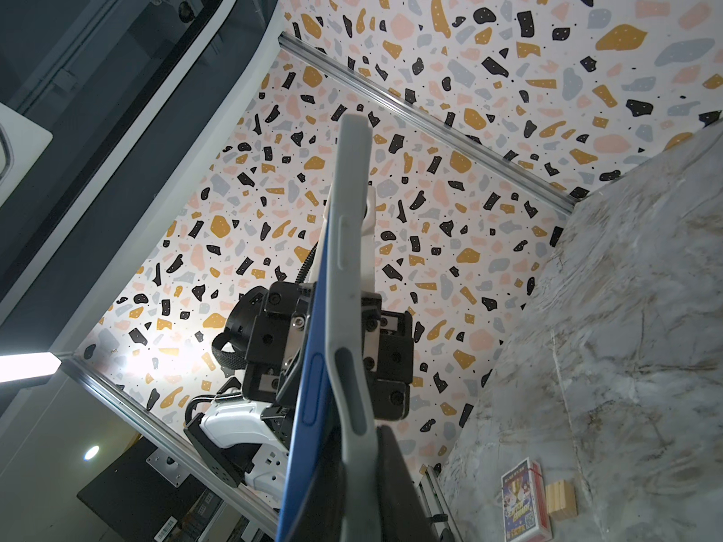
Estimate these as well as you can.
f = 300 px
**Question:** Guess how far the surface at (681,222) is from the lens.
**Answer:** 415 millimeters

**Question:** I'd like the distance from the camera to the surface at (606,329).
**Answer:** 439 millimeters

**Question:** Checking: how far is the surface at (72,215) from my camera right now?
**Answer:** 1669 millimeters

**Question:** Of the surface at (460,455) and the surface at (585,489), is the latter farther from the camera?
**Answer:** no

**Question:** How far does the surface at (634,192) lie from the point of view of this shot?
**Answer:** 554 millimeters

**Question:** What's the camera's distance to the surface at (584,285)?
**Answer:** 541 millimeters

